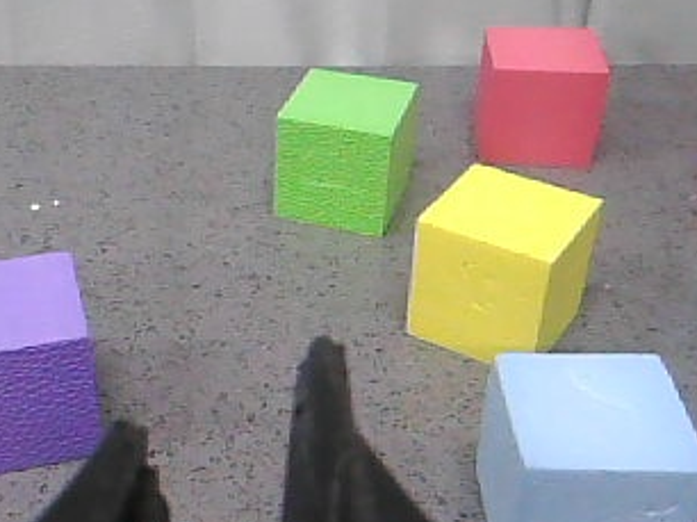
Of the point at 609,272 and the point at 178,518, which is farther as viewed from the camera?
the point at 609,272

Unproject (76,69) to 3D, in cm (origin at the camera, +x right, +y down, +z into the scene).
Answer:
(-18.1, -12.8, 73.0)

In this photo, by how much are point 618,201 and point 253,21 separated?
0.27 metres

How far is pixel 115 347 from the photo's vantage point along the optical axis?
0.49 meters

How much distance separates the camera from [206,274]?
54.4 centimetres

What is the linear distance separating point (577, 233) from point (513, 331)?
0.05 metres

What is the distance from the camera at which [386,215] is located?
1.894 ft

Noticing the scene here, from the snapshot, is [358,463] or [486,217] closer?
[358,463]

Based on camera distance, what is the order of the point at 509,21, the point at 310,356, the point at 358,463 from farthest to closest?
1. the point at 509,21
2. the point at 310,356
3. the point at 358,463

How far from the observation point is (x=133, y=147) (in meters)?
0.65

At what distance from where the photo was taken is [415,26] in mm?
744

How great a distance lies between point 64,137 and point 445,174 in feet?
0.74

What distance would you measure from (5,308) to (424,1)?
0.41 meters

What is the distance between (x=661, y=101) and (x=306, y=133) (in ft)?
0.90

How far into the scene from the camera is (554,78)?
24.14 inches

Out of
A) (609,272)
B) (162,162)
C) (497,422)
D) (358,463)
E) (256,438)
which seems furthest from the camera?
(162,162)

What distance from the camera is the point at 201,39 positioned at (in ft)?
2.42

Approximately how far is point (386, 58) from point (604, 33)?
0.465 ft

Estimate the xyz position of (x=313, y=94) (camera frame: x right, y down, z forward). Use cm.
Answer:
(-1.8, -8.6, 57.8)

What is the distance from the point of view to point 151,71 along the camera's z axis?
73.4 centimetres

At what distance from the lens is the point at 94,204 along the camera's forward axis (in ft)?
1.94

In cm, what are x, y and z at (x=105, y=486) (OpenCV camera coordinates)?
(-2.2, 2.1, 10.2)

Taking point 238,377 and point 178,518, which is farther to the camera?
point 238,377
